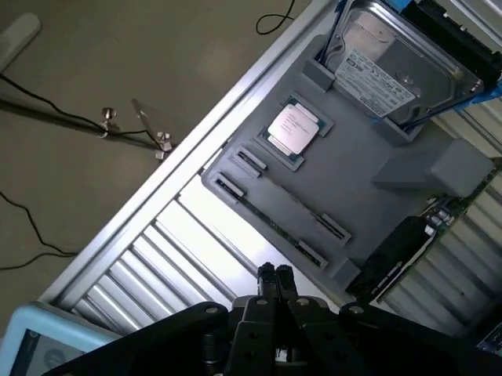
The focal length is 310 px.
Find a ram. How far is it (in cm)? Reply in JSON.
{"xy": [271, 221], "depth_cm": 32.8}
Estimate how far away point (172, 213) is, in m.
0.346
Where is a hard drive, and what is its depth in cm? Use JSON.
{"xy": [391, 72], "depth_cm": 22.2}
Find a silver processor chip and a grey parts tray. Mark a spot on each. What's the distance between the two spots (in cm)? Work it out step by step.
Silver processor chip: at (292, 127), depth ≈ 31.4 cm
Grey parts tray: at (353, 188), depth ≈ 32.3 cm
Gap in the image plane ≈ 9.0 cm
Depth gap = 32.3 - 31.4 = 0.9 cm
Total distance = √(gap in the image plane² + depth gap²) = √(9.0² + 0.9²) = 9.0 cm
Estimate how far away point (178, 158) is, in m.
0.342
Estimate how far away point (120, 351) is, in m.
0.079
